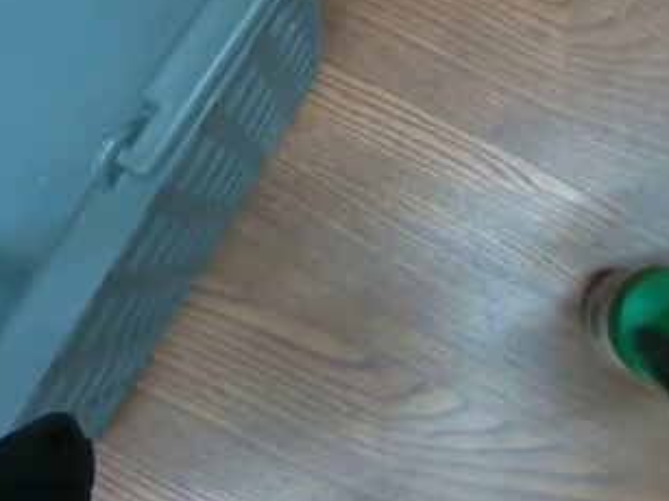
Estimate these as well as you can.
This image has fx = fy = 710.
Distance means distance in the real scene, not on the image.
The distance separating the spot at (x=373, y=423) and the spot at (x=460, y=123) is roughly 20.6 centimetres.
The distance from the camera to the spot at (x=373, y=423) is 46.9 centimetres.
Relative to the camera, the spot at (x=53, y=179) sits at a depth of 49.5 centimetres.
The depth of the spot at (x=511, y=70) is 46.7 centimetres.
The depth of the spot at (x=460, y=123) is 47.0 centimetres.
